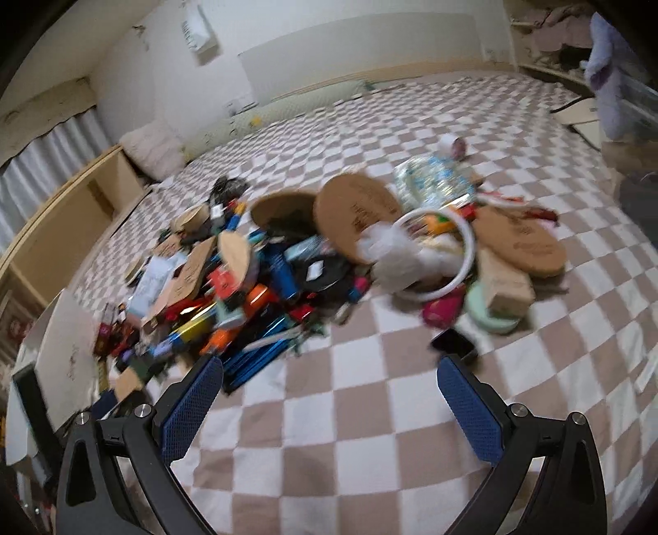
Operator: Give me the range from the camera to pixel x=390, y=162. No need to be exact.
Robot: 38 centimeters.
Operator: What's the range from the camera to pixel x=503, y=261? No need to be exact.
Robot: 16 centimeters.
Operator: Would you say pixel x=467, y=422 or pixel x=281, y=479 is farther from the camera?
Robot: Pixel x=281, y=479.
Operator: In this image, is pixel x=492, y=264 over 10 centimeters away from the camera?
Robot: Yes.
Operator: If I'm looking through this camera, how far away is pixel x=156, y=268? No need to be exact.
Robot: 30 centimeters.
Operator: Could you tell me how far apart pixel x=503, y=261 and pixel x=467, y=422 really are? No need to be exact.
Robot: 13 centimeters.
